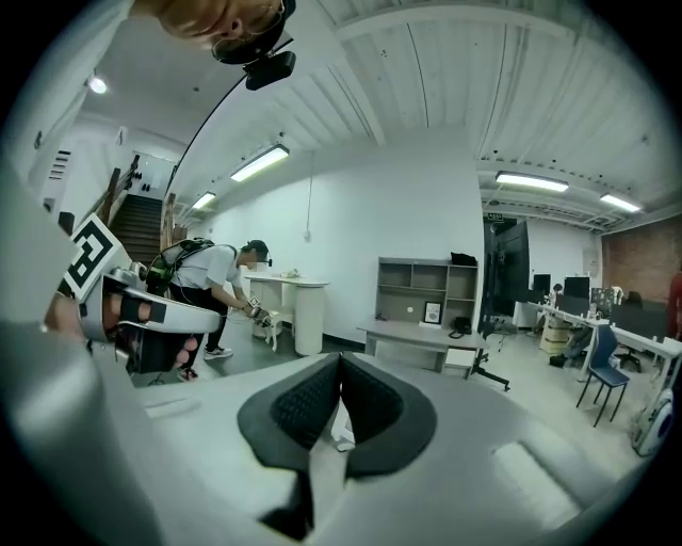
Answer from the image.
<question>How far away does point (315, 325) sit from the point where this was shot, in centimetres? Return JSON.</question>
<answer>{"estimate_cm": 154}</answer>
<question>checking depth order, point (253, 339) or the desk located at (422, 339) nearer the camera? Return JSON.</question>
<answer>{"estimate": "desk located at (422, 339)"}</answer>
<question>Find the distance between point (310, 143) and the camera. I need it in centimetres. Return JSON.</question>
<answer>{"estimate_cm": 193}</answer>
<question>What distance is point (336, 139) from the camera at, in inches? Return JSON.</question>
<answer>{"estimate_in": 73}</answer>
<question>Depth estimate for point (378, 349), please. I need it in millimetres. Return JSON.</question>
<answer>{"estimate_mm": 1576}</answer>
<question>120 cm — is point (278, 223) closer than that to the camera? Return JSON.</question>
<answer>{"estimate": false}</answer>
